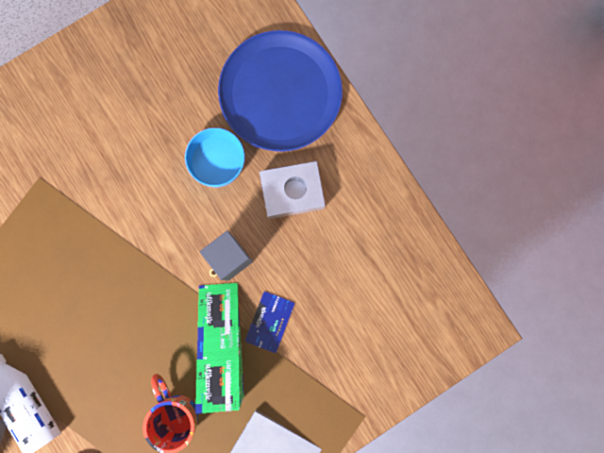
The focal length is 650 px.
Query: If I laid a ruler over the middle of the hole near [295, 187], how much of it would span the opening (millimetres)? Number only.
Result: 36
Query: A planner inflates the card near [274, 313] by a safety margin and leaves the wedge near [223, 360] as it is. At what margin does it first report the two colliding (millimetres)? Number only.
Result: 7
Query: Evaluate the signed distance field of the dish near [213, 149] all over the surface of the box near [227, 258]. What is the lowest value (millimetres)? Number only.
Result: 81
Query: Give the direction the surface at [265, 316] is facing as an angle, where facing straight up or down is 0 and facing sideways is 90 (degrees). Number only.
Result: 0
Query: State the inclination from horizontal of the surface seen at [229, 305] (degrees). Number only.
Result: 31
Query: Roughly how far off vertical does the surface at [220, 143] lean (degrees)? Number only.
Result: 90
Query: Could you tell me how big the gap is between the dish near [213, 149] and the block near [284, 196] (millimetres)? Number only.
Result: 28
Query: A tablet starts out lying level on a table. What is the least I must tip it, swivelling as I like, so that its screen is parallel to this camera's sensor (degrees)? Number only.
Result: 5
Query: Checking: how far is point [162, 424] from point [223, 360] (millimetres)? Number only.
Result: 158
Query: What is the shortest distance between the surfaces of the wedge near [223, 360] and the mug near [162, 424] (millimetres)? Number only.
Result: 11
